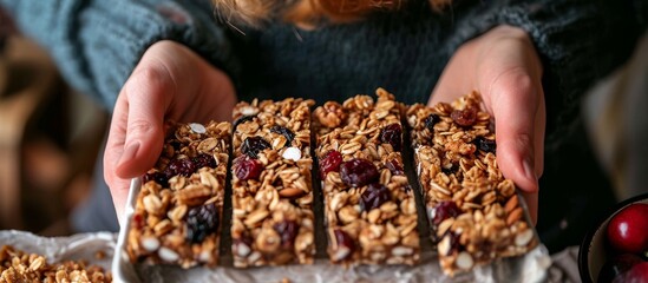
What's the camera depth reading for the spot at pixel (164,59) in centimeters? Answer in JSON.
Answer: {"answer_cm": 56.9}
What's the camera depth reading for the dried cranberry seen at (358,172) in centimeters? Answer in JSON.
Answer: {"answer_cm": 48.7}
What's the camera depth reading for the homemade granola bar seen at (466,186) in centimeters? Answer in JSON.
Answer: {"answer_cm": 48.2}
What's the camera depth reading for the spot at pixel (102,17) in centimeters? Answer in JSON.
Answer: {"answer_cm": 63.1}
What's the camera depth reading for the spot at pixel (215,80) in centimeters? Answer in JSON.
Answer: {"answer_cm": 59.9}
